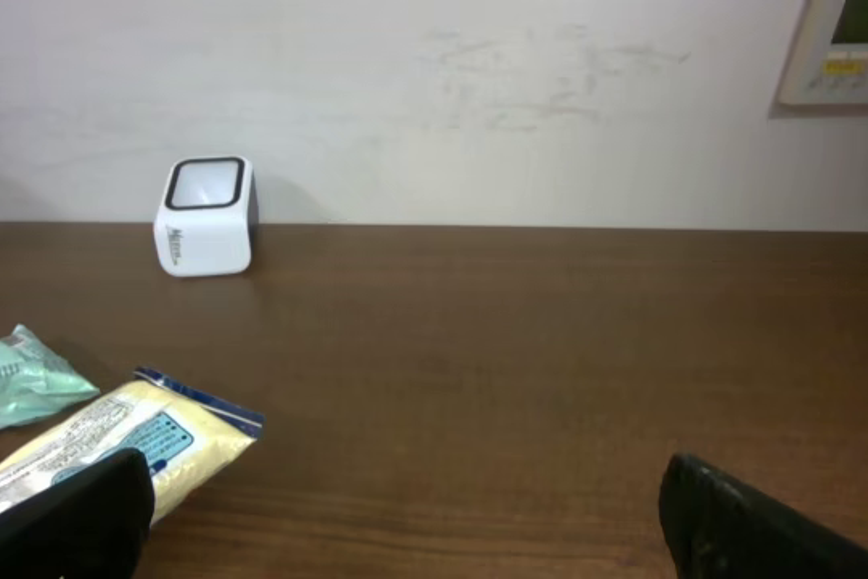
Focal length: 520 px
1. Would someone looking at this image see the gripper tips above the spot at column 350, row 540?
yes
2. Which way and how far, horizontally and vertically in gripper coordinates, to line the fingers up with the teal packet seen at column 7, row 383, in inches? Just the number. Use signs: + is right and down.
-10.2, 4.9
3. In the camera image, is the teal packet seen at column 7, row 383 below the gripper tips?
no
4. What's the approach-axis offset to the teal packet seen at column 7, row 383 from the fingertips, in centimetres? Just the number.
20.7
